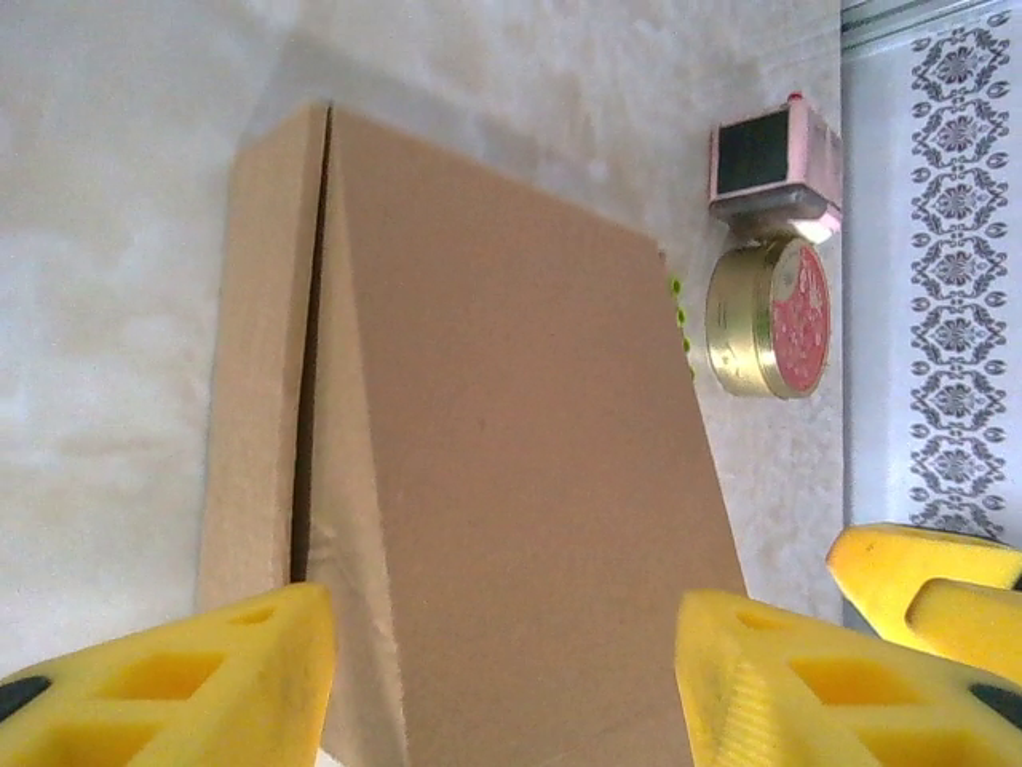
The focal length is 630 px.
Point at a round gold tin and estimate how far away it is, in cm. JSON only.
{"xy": [768, 302], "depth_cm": 35.3}
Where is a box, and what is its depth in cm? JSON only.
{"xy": [516, 510], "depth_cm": 15.2}
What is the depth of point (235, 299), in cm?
17.1
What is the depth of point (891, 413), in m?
0.598
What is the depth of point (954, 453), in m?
0.564
